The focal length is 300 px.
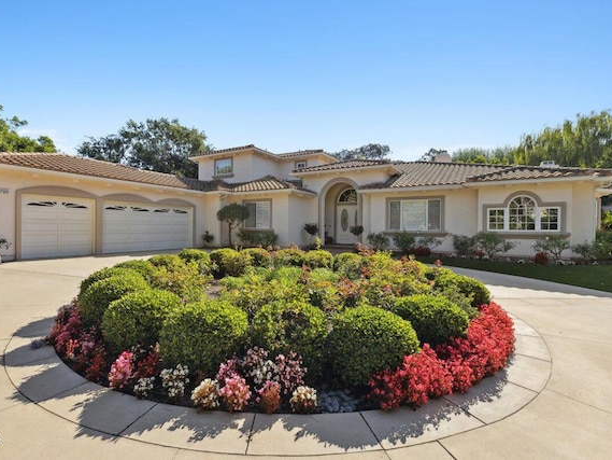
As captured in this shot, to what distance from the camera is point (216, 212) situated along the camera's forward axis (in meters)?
18.5

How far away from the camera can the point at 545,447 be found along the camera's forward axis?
2.48 meters

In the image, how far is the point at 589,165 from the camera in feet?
112

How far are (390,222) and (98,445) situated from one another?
15.5 m

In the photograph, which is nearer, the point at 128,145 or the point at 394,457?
the point at 394,457

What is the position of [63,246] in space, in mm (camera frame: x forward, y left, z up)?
(12921, 10753, -717)

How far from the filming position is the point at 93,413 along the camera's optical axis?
2.72 m

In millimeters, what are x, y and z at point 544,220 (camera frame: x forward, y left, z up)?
(13186, -10249, 416)

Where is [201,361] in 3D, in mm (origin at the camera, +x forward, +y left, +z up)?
(3177, 1125, -1411)

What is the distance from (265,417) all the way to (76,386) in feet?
6.99

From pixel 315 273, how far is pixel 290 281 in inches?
54.1

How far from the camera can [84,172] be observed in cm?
1307

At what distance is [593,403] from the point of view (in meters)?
3.13

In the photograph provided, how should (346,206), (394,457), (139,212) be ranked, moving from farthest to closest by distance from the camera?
1. (346,206)
2. (139,212)
3. (394,457)

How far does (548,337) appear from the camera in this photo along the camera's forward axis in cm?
489

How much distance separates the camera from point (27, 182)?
11.8 m

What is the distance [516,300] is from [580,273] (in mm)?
5214

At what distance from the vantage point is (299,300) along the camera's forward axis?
4015 millimetres

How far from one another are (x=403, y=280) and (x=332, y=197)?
14.8 meters

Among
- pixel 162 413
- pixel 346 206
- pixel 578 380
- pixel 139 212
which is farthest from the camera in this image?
pixel 346 206

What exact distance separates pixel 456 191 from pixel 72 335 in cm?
1558

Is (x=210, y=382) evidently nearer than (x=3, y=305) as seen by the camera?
Yes

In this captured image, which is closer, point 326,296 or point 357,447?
point 357,447
